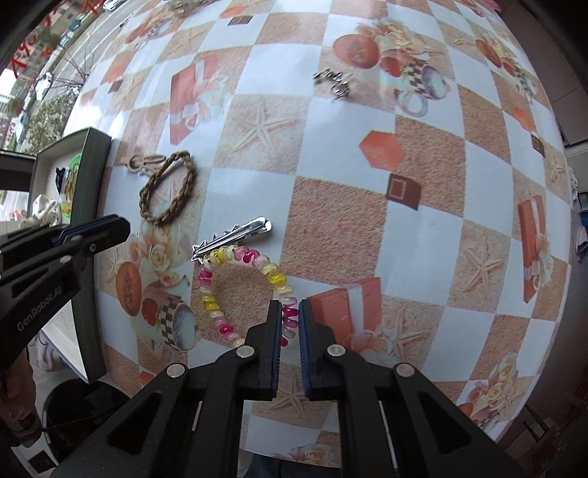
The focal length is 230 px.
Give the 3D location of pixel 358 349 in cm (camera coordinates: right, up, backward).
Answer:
(4.5, -6.3, -12.9)

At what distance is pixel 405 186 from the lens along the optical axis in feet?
0.395

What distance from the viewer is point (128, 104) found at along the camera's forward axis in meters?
0.146

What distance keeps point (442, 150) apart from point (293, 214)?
11.2 cm

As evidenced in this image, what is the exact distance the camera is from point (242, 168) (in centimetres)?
13.4

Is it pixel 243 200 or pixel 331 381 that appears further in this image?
pixel 243 200

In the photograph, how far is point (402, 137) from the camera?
0.118 m

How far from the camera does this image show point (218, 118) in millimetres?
135

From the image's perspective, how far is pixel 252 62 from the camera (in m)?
0.129

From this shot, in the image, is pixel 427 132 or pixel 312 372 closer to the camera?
pixel 312 372

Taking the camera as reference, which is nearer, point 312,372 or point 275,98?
point 312,372

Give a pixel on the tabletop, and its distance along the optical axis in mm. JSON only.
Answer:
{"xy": [338, 206], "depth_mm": 127}

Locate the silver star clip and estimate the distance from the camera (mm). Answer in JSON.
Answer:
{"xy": [235, 235], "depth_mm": 133}

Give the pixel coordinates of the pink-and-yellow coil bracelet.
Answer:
(243,291)

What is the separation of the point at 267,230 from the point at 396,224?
0.253 ft

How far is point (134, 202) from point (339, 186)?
154 millimetres

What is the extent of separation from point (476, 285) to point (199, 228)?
7.66 inches

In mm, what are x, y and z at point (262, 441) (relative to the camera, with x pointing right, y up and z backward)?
(-22, -163, -143)

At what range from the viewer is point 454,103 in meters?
0.108

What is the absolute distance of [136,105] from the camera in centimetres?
14.5
